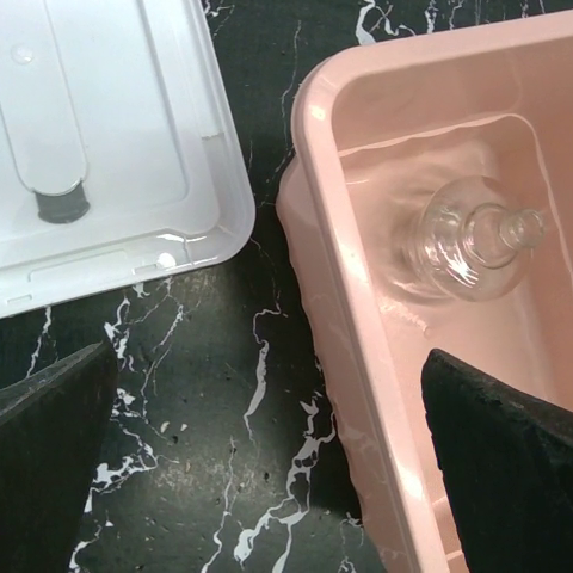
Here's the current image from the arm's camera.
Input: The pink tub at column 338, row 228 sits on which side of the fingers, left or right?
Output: right
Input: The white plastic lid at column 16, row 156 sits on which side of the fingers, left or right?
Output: left
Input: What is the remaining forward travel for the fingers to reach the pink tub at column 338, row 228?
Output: approx. 61 mm
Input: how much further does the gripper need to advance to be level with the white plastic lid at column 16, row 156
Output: approx. 167 mm
